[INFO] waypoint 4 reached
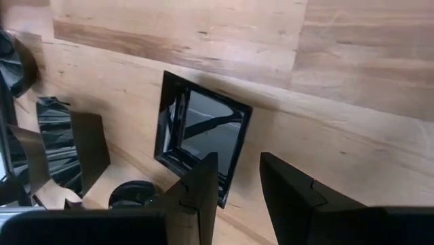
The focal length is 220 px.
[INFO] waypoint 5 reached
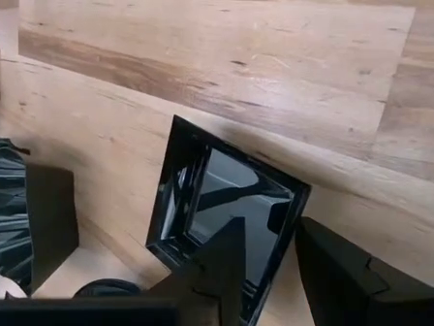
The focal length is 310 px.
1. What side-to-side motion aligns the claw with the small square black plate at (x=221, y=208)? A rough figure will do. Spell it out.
left by two centimetres
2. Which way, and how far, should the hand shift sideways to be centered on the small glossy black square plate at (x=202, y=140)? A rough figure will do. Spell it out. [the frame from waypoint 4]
left by two centimetres
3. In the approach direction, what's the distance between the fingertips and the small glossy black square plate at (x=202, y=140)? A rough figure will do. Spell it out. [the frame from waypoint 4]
three centimetres
